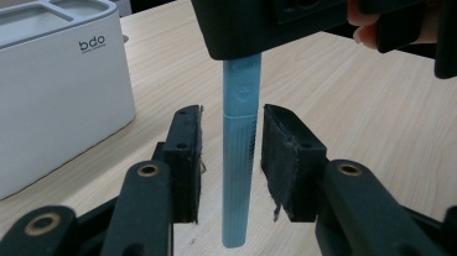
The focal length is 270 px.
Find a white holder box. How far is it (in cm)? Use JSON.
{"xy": [41, 99], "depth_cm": 18.6}
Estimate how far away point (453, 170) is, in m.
0.223
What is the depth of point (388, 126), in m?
0.266
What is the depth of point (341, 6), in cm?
7.3
